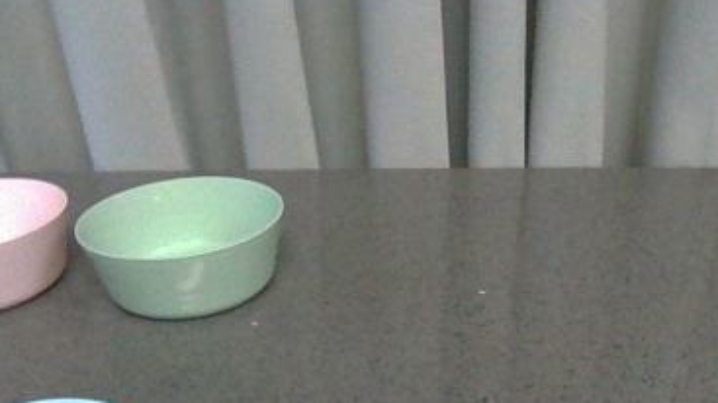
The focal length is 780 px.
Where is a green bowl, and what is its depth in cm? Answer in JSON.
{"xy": [216, 255], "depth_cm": 41.6}
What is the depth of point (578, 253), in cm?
51.1
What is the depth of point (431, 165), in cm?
65.2
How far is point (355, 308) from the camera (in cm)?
45.0
